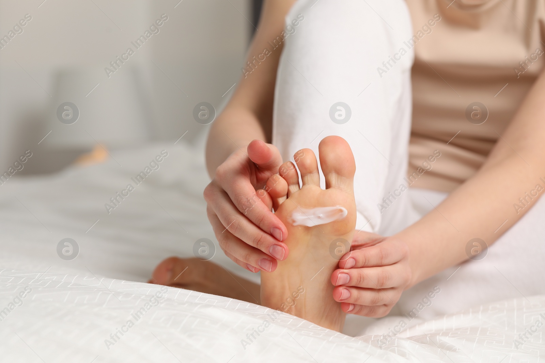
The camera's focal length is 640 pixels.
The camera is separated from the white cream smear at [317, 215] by sixty-seven centimetres.
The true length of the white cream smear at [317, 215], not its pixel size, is six centimetres.
